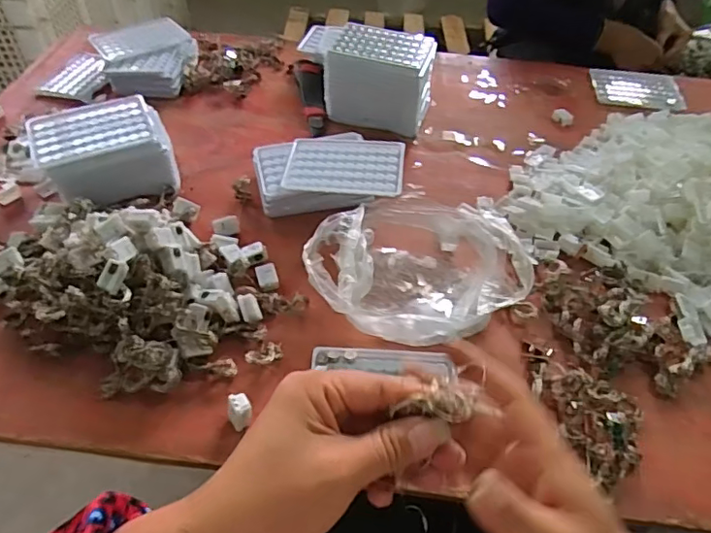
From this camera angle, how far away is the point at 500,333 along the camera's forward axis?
1.754ft

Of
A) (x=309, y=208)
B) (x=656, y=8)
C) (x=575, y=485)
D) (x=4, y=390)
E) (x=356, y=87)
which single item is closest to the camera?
(x=575, y=485)

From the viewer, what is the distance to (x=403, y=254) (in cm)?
59.5

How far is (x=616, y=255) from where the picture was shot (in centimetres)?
60.2

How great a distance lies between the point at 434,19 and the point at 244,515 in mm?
2144

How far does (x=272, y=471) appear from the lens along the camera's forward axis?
9.22 inches

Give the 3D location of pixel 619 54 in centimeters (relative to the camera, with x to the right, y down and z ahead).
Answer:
(48.8, -39.1, 101.3)

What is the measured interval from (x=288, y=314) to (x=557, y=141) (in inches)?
18.13

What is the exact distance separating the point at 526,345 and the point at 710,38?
146.3 centimetres

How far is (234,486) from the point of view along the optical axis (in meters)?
0.237

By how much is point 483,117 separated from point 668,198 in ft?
0.912

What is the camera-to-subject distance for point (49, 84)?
0.784 metres

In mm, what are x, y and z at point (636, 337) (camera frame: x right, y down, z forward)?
(257, 65, 500)

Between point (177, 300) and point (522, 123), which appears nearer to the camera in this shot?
point (177, 300)

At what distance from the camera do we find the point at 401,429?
0.264 meters

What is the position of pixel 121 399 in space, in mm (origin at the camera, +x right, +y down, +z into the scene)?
(-200, 113, 460)

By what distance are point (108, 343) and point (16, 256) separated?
0.130m

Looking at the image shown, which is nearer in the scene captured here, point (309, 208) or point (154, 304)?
point (154, 304)

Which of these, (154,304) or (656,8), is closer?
(154,304)

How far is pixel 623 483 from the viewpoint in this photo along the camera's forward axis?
433mm

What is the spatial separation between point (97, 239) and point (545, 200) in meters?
0.480

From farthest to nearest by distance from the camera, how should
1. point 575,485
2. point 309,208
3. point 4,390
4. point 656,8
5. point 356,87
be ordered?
point 656,8 → point 356,87 → point 309,208 → point 4,390 → point 575,485

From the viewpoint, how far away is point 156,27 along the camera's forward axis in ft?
2.755
